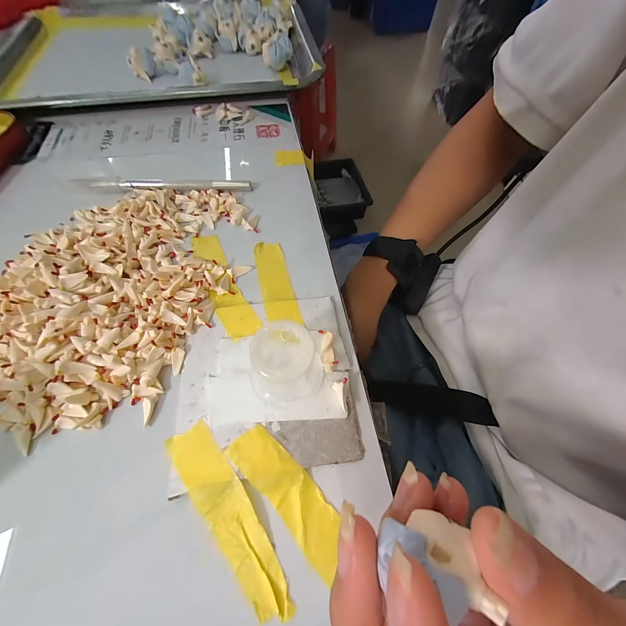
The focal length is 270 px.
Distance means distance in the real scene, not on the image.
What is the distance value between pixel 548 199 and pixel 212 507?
277 mm

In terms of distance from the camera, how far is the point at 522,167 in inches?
10.74

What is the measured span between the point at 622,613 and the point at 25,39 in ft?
2.306

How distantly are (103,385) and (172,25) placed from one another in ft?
1.352

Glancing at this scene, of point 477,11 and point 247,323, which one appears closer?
point 247,323

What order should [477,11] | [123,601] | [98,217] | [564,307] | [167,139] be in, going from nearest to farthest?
1. [123,601]
2. [564,307]
3. [98,217]
4. [167,139]
5. [477,11]

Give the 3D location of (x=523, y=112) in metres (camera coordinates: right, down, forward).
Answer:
(0.148, -0.141, 0.187)

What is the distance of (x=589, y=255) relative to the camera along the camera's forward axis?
0.515 ft

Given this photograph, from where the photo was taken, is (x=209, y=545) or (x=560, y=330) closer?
(x=209, y=545)

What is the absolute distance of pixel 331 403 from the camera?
0.136m

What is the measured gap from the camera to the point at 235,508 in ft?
0.388

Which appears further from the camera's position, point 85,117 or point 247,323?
point 85,117

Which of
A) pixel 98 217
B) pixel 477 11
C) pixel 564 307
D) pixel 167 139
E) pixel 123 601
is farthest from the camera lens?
pixel 477 11

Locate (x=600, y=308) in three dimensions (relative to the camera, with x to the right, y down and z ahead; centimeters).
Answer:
(16.9, -0.3, 15.6)

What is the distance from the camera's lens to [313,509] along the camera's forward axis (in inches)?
4.72

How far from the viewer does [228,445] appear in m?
0.127

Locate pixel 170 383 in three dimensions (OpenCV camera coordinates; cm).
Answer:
(-7.8, 3.9, 14.5)

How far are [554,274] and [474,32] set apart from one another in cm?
186.2

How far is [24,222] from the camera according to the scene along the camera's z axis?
20.9 cm

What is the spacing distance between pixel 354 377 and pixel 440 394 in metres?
0.152

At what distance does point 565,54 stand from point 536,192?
0.257 feet

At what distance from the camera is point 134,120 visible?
0.262m

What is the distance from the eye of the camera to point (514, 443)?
19.7 centimetres
